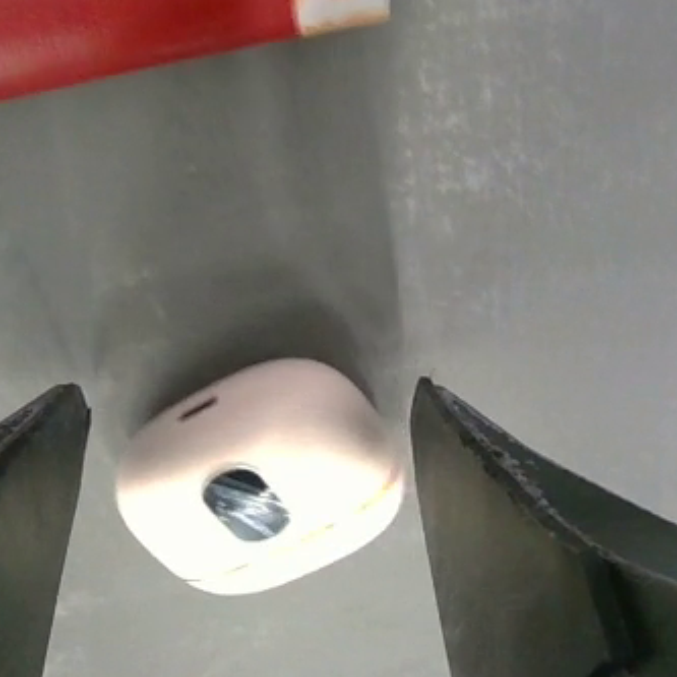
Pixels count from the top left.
Question: Where along the depth axis is the cream charging case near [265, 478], counting from the camera, in centimetres? Leave out the unit.
Answer: 14.3

Question: Relative to the gripper, how far over to the left or right is the cream charging case, in centimetres? Leave out the unit. Positive means right.
Answer: +0.3

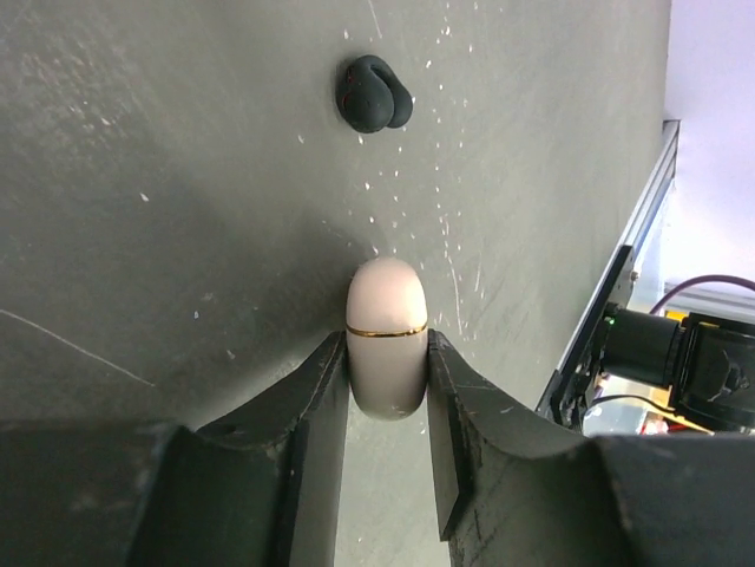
Question: Where along the depth axis is the black earbud, counting from the camera, in centimetres? Leave out the unit.
Answer: 13.2

Question: Relative to the gripper, how far over to the left or right is the black earbud, in centimetres? Leave out the unit. Positive means right.
Answer: -0.4

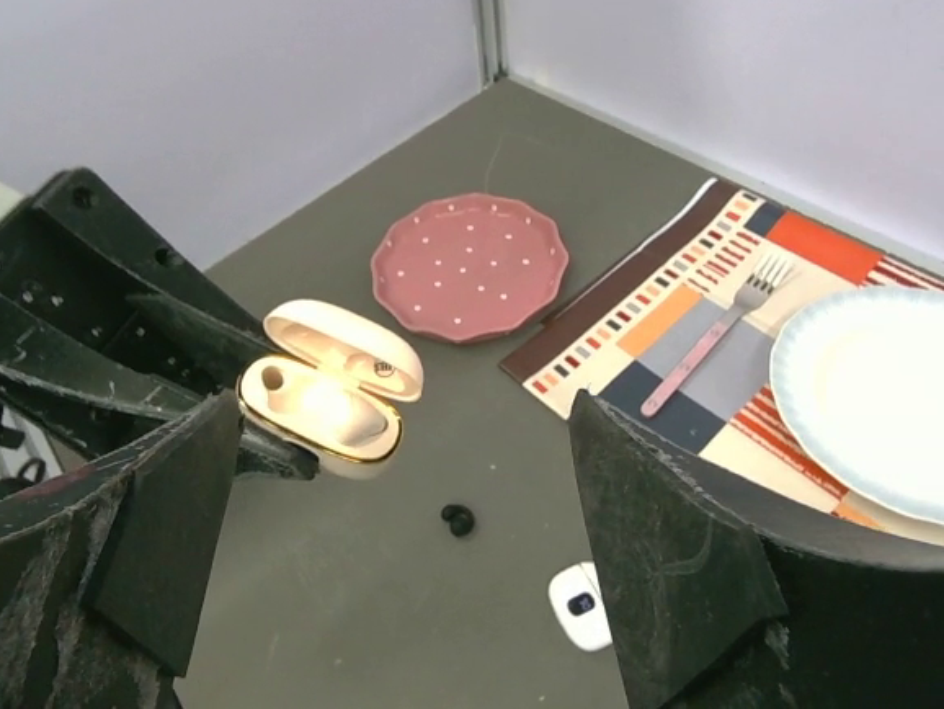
Question: Where along the depth axis is the black earbud, counting from the camera, in centimetres? Leave out the unit.
Answer: 49.2

Question: Relative to the gripper, how far over to the left or right is the black earbud, in centimetres? Leave out the unit. Use signs: + is right.
Answer: +3.4

